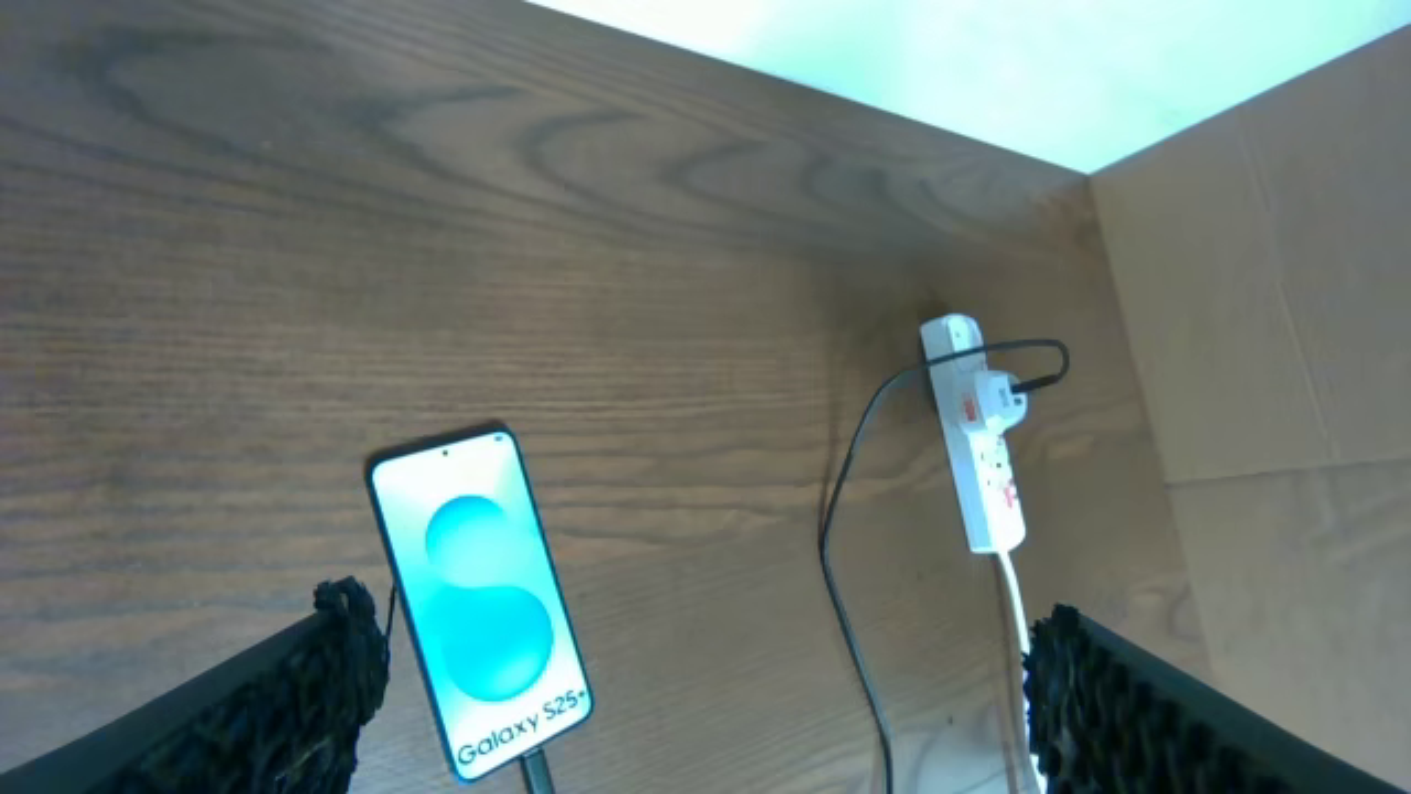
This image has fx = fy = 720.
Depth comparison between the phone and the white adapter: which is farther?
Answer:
Of the phone and the white adapter, the one with the larger depth is the white adapter.
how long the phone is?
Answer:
End to end, the phone spans about 16.0 cm.
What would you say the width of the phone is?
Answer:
Measured across, the phone comes to 7.3 cm.
